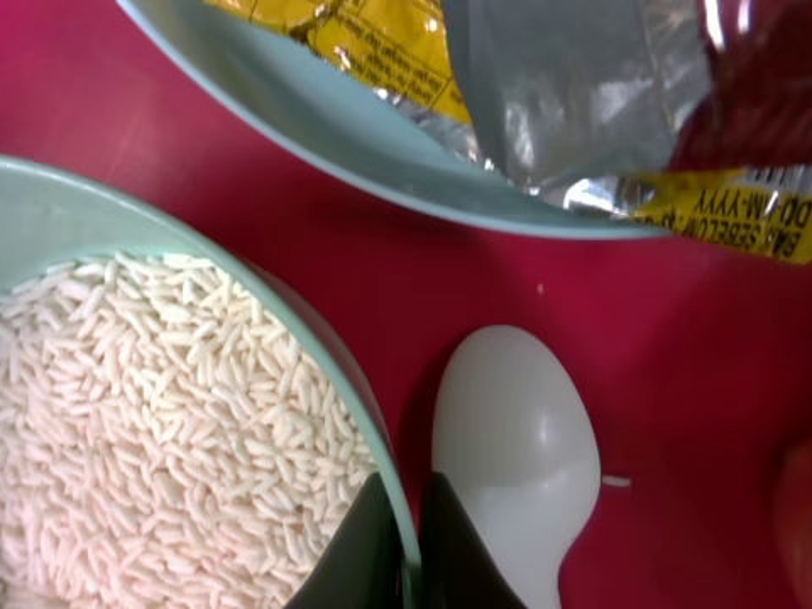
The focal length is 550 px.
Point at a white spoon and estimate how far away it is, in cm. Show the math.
Pixel: (516, 457)
Edge pixels: (455, 350), (574, 537)
Span in the image = sqrt((574 - 455)**2 + (537 - 350)**2) = 222 px
Actual span ~ 4.5 cm
Depth = focal length * actual span / span in the image = 550 * 4.5 / 222 = 11.1 cm
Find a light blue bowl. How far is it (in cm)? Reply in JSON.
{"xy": [301, 102], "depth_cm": 9.5}
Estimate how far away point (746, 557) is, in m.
0.121
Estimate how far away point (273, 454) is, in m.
0.101
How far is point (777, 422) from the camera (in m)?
0.115
